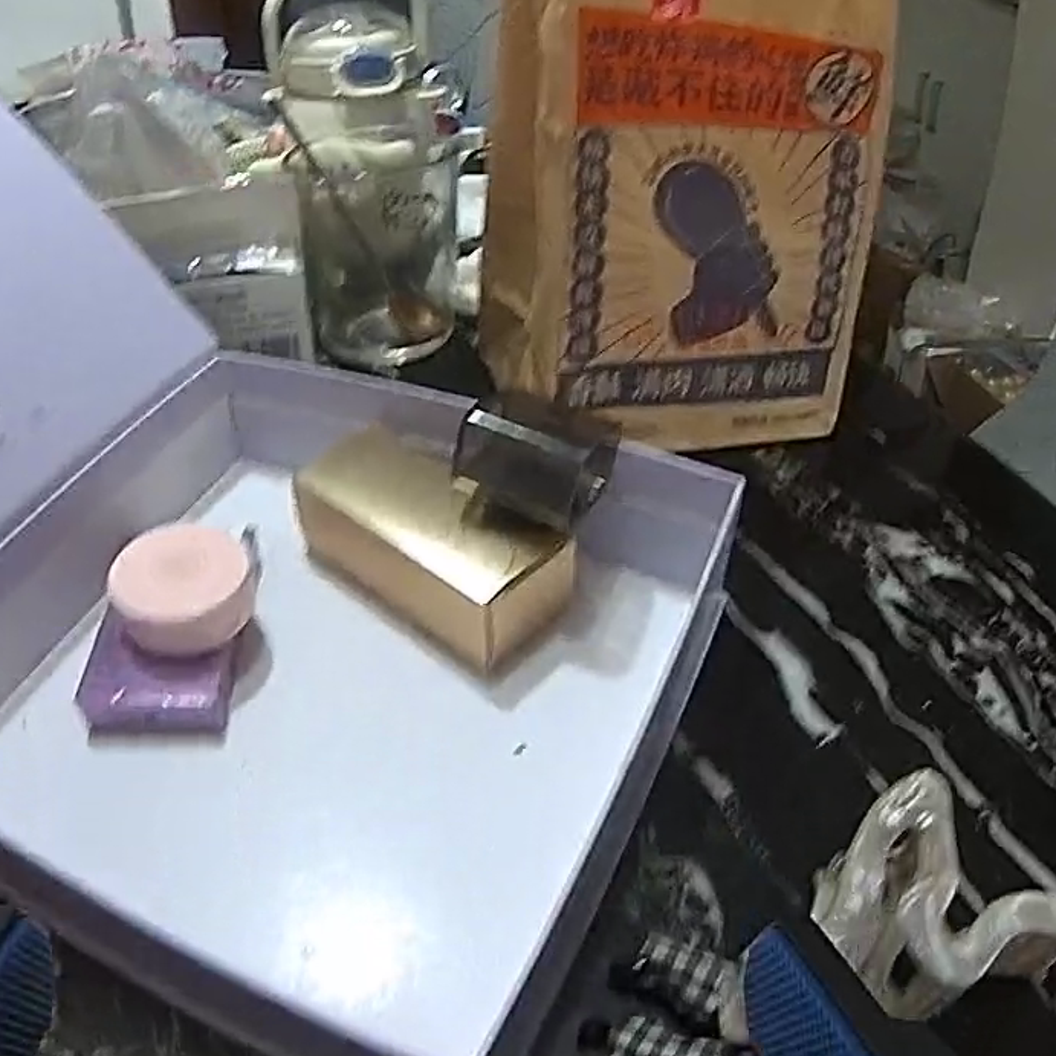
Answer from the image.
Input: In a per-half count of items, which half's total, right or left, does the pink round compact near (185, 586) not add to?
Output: Right
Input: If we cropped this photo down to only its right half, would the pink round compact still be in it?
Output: No
